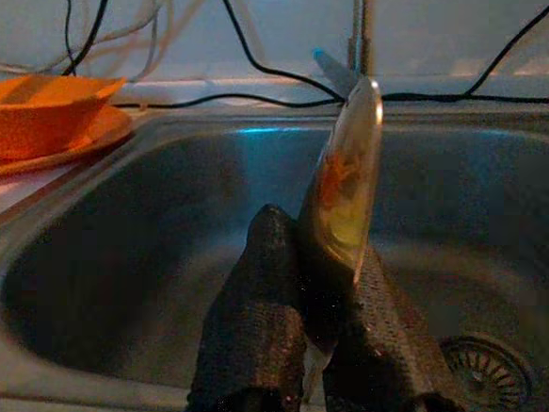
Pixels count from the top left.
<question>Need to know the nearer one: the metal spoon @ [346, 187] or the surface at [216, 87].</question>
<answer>the metal spoon @ [346, 187]</answer>
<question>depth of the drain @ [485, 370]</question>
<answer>0.359 meters</answer>
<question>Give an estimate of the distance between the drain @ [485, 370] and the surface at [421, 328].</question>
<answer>0.370 meters</answer>
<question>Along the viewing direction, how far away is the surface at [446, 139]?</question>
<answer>0.392 meters</answer>
